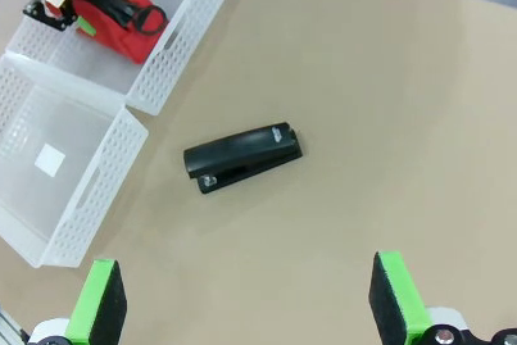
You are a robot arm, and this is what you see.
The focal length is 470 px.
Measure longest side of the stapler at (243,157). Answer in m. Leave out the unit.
0.115
